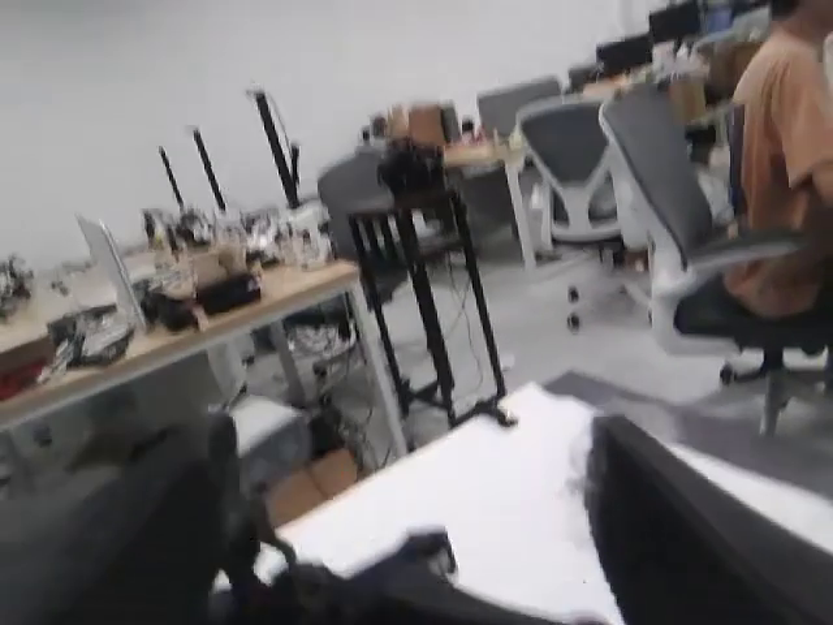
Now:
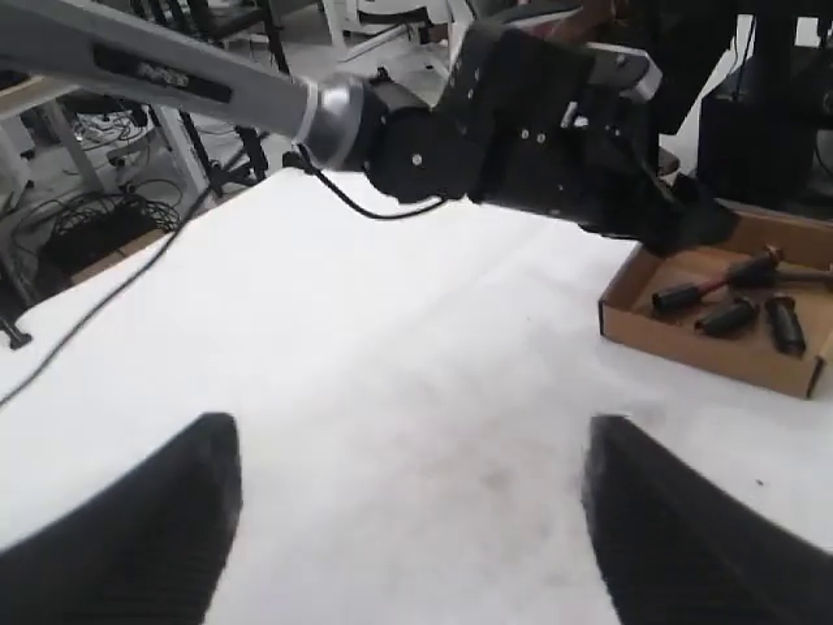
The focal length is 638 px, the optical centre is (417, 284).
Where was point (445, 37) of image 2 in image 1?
[642, 262]
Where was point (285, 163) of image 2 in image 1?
[478, 409]
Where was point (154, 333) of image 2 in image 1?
hidden
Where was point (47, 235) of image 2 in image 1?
hidden
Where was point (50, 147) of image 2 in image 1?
[266, 355]
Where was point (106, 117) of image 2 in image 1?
[317, 329]
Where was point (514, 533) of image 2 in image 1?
out of view
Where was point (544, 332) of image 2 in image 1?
out of view
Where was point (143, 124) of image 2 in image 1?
[347, 339]
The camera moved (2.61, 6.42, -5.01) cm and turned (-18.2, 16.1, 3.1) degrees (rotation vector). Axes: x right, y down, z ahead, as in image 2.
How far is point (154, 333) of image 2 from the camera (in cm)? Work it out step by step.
Match in image 1: hidden, so can't triangulate
Depth ≈ 65.4 cm
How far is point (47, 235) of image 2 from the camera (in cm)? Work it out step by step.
Match in image 1: hidden, so can't triangulate
Depth ≈ 228.4 cm
